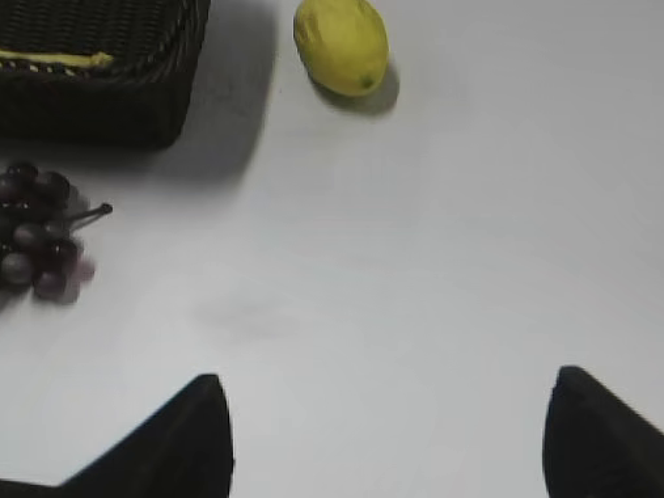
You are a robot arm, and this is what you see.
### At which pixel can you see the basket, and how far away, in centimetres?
(x=88, y=104), 36.1 cm

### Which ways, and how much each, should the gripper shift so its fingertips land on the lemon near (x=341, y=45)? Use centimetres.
left 2.7 / up 4.4 / forward 34.7

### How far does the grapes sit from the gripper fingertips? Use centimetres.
32.1

